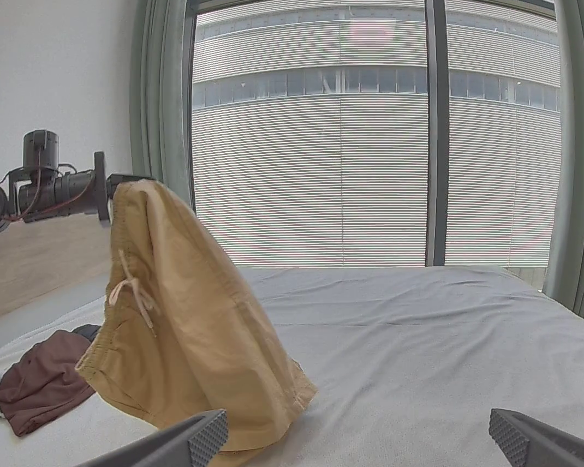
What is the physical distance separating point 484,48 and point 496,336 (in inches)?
60.90

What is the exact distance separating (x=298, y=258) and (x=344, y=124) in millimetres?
800

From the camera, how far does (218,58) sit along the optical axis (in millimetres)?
1630

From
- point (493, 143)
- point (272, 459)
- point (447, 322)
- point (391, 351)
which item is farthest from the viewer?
point (493, 143)

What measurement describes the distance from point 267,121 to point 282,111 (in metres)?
0.103

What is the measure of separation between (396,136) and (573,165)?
39.43 inches

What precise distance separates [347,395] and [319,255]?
3.819 ft

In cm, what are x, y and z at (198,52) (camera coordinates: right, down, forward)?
(-62.6, -113.2, 165.6)

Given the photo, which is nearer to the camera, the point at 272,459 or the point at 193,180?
the point at 272,459

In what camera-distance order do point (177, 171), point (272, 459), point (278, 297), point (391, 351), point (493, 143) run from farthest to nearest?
point (177, 171) > point (493, 143) > point (278, 297) > point (391, 351) > point (272, 459)

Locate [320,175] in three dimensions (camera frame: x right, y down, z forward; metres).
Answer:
(0.153, -0.325, 1.572)

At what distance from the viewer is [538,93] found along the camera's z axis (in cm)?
113.3

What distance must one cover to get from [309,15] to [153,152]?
117.6cm

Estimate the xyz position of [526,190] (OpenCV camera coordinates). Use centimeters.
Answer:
(126.4, -28.1, 121.3)

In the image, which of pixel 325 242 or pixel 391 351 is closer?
pixel 391 351

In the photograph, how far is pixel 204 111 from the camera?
1.678m

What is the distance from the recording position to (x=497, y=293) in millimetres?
873

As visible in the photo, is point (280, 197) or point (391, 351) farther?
point (280, 197)

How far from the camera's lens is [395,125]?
4.761ft

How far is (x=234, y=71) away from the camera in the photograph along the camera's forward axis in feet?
5.289

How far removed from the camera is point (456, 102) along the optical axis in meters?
1.268

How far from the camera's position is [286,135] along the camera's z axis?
5.206 ft

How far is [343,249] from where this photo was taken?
5.237 ft
